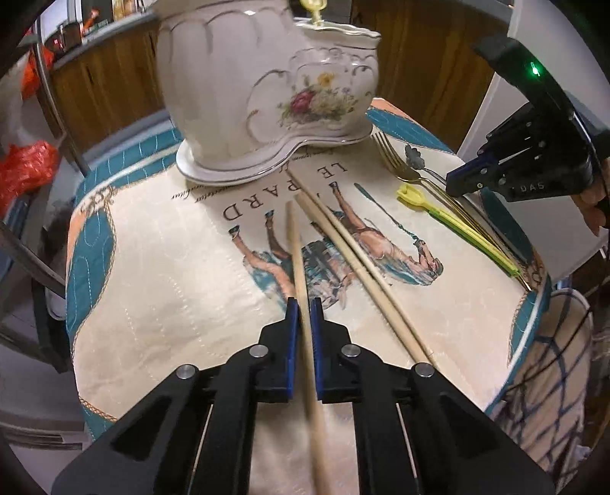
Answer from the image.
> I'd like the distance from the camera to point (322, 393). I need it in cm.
6.4 centimeters
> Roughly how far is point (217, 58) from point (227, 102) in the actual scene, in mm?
27 millimeters
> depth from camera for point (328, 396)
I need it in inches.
2.5 inches
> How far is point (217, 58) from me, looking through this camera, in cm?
8.0 centimeters
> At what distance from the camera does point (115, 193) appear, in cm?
15.9 centimeters
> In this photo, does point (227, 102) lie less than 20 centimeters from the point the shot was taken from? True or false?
true
